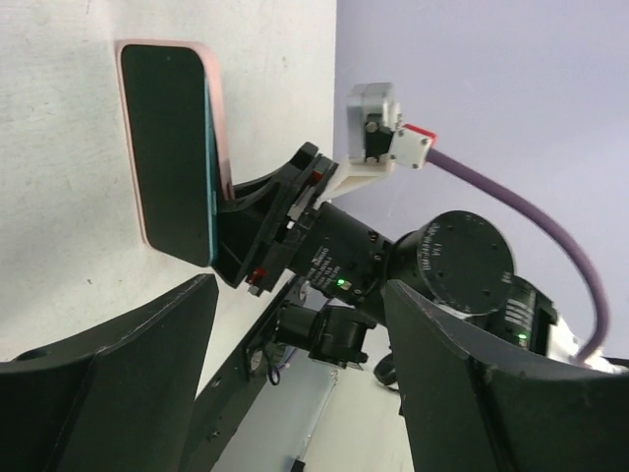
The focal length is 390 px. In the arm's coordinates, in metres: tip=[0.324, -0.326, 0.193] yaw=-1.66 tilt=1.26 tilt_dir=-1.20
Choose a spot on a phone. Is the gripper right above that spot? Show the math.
Phone: pixel (171, 90)
Going straight down, the gripper lands at: (0, 222)
Error right in the picture ~ 0.093 m
Error up in the picture ~ 0.060 m
Picture right, in the arm's axes = (cos(yaw), sin(yaw)) = (cos(-1.66), sin(-1.66)) = (-0.089, -0.996)
Picture up, in the arm's axes = (-sin(yaw), cos(yaw)) = (0.996, -0.089)
Move = error right * picture right + error up * picture up = 0.093 * (-0.089, -0.996) + 0.060 * (0.996, -0.089) = (0.051, -0.098) m
New position = tip + move = (0.324, -0.326) + (0.051, -0.098) = (0.375, -0.424) m
Distance to move = sqrt(0.051**2 + (-0.098)**2) = 0.110 m
Lined up (within 0.02 m)? 0.110 >= 0.02, so no
